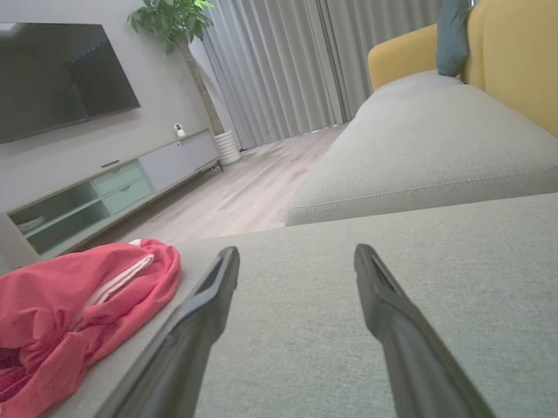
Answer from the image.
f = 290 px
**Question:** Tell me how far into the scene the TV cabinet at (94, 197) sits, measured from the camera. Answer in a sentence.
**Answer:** From the look of it, the TV cabinet at (94, 197) is 210 centimetres from the camera.

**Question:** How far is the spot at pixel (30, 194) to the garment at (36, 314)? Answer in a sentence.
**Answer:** The estimated distance from the garment at (36, 314) to the spot at pixel (30, 194) is 225 centimetres.

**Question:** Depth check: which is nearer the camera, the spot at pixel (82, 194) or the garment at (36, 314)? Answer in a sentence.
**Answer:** The nearer to the camera, of the spot at pixel (82, 194) and the garment at (36, 314), is the garment at (36, 314).

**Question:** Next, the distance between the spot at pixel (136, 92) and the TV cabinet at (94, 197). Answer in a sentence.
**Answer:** The distance from the spot at pixel (136, 92) to the TV cabinet at (94, 197) is 132 centimetres.

